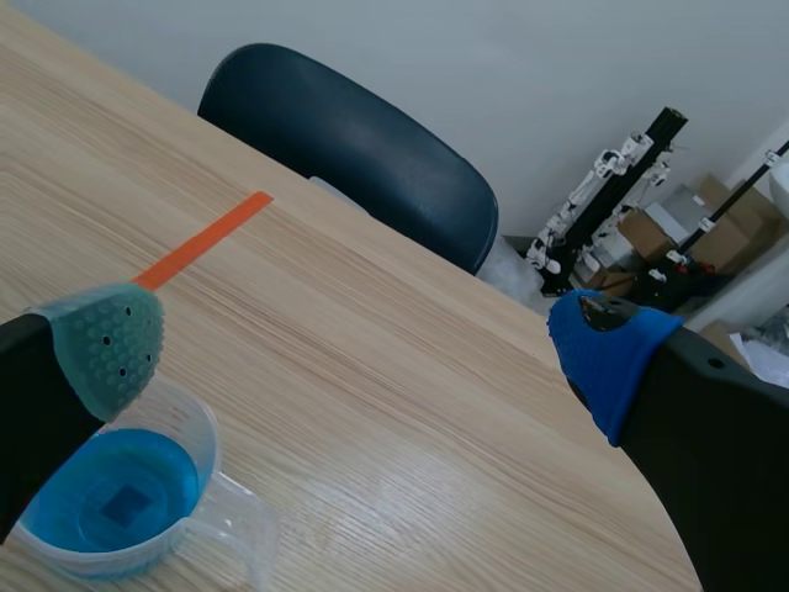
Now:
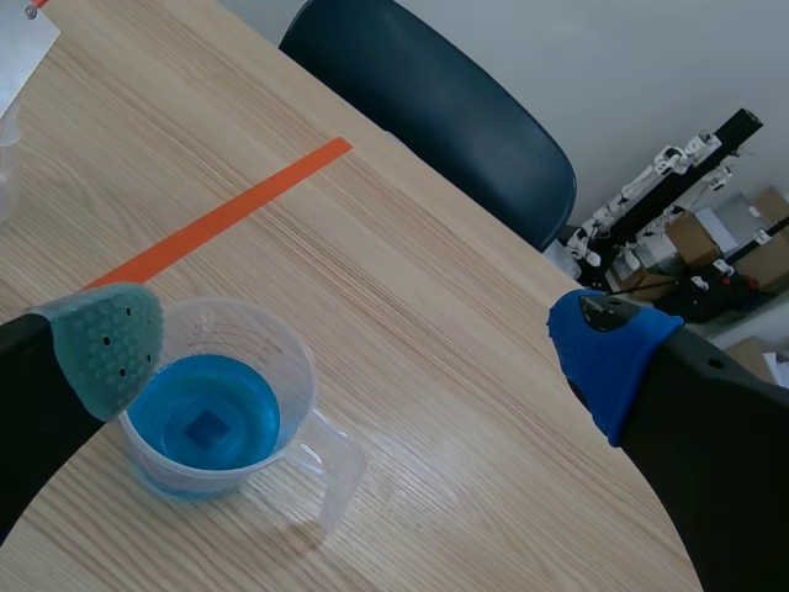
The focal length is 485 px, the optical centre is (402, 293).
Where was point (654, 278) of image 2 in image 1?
[615, 276]
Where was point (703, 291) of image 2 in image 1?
[661, 283]
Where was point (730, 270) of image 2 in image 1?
[683, 259]
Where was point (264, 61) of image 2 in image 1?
[179, 127]
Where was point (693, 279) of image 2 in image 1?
[650, 272]
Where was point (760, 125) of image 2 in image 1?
[685, 120]
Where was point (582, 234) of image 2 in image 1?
[539, 244]
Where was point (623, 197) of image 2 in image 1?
[571, 204]
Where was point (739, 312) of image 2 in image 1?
[701, 298]
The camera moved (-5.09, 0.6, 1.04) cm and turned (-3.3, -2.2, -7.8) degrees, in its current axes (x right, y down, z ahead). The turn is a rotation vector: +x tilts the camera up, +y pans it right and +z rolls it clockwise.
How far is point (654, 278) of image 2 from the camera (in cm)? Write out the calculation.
In image 1: (615, 276)
Lens distortion: small
Corrected for the turn = (615, 276) rotated by (3.3, 2.2, 7.8) degrees = (640, 278)
Parallax in x = 640 − 654 = -14 px
Pixels from centre = 640 − 402 = 238 px
Depth = (focal length × move right − pixels from centre × move ahead) ÷ parallax = (485 × (-5.09) − 238 × 1.04) ÷ (-14) = (-2468.65 − 247.52) ÷ (-14) = -2716.17 ÷ (-14) = 194.0 cm
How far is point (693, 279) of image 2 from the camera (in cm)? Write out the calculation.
In image 1: (650, 272)
Lens distortion: small
Corrected for the turn = (650, 272) rotated by (3.3, 2.2, 7.8) degrees = (677, 279)
Parallax in x = 677 − 693 = -16 px
Pixels from centre = 677 − 402 = 275 px
Depth = (focal length × move right − pixels from centre × move ahead) ÷ parallax = (485 × (-5.09) − 275 × 1.04) ÷ (-16) = (-2468.65 − 286) ÷ (-16) = -2754.65 ÷ (-16) = 172.2 cm
